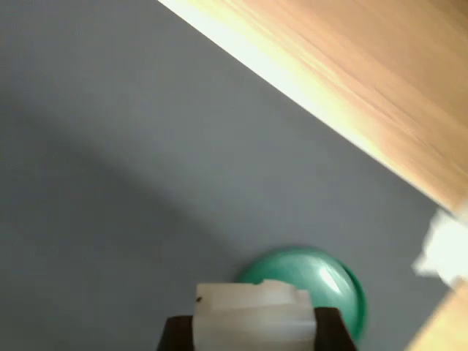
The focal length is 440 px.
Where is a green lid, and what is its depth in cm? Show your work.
Location: (308, 268)
Endpoints: (262, 257), (366, 309)
Span in pixels = √((366 − 262)² + (309 − 257)²) = 116 px
True span ≈ 7.7 cm
Depth = focal length × true span / span in pixels = 440 × 7.7 / 116 = 29.2 cm
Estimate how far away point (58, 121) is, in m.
0.259
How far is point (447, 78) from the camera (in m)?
0.285
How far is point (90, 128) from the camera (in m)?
0.262
